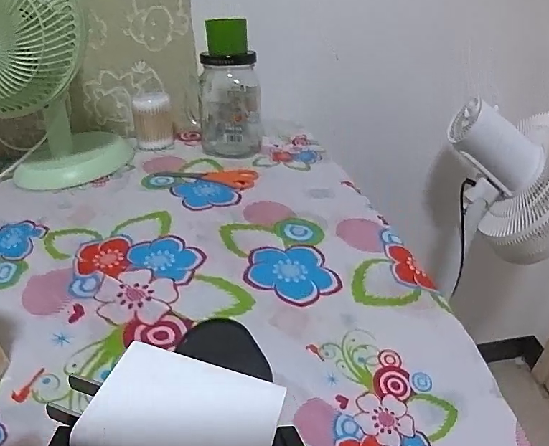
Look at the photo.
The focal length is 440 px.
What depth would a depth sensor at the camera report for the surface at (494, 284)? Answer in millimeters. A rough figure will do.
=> 1063
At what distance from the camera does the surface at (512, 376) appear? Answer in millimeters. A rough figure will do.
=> 1229
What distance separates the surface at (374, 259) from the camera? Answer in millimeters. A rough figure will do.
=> 396
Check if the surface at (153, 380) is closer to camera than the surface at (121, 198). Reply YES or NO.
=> YES
